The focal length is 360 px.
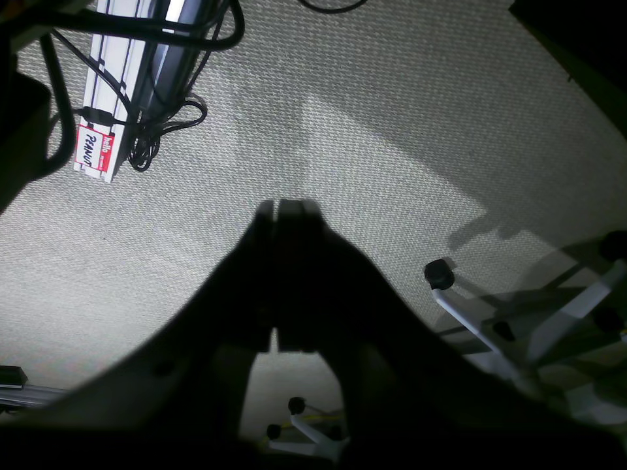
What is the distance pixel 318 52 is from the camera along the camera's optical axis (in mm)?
519

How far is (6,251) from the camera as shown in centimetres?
73.8

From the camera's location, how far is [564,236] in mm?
809

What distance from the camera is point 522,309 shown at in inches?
39.08

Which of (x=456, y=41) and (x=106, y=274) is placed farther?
(x=106, y=274)

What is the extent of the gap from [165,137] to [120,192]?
0.158 m

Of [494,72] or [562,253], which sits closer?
[494,72]

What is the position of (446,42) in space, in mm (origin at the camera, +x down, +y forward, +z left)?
(-275, 522, -189)

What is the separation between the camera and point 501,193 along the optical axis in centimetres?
71.8

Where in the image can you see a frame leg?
(102, 97)

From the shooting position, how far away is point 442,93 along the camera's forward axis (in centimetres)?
57.3

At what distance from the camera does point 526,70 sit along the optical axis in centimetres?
55.9

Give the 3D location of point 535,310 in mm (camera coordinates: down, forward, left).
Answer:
(204, 999, -596)

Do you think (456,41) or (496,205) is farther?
(496,205)

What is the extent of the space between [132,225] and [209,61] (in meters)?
0.378

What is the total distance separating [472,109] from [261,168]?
0.364 metres

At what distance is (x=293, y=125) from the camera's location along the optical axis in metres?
0.592

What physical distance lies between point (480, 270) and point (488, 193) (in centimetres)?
23.6
